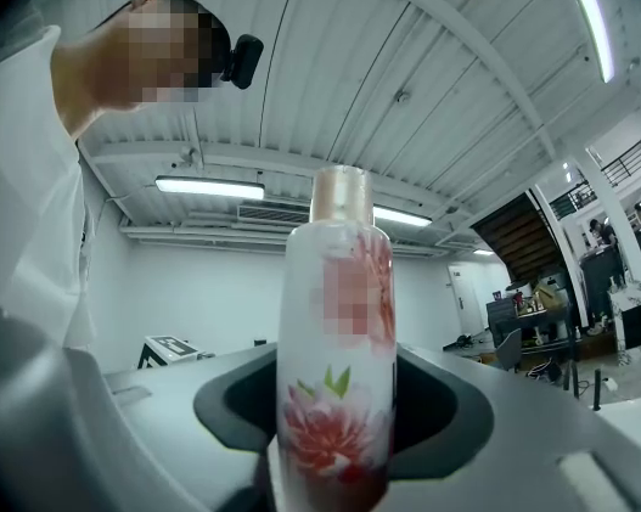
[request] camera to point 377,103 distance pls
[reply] Point 377,103 lies at roughly 1.29 m from the camera.
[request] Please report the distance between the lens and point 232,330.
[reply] Point 232,330 has a depth from the camera of 2.54 m.
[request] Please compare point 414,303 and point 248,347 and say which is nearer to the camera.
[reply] Measured from the camera, the closer of point 414,303 and point 248,347 is point 248,347.
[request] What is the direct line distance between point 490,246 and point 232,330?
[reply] The straight-line distance between point 490,246 and point 232,330 is 5.28 m.
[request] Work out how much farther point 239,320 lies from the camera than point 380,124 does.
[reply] Relative to the camera, point 239,320 is deeper than point 380,124 by 1.13 m.
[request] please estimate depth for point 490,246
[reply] From the viewpoint of this photo, point 490,246 is 3.06 m away.
